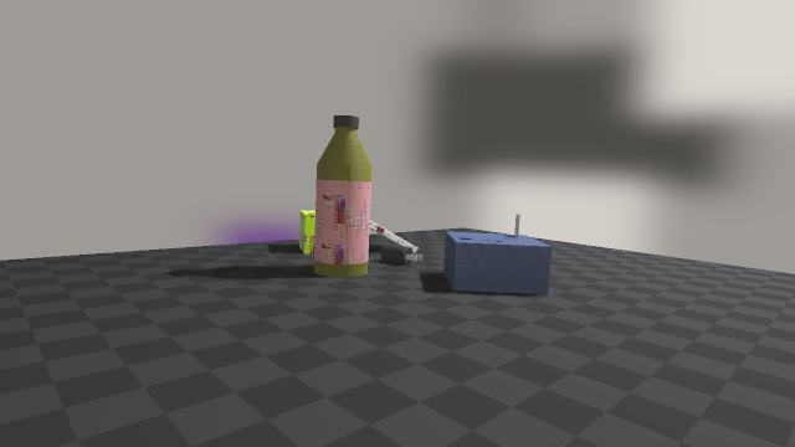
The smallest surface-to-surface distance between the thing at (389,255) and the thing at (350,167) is 2 in.
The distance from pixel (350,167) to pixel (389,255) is 6 in.
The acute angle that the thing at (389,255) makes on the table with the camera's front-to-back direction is 51 deg.
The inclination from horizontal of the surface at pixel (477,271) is 90 deg.
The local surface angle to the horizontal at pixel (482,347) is 0 deg.
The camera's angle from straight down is 84 deg.
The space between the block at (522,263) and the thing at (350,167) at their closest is 4 in.
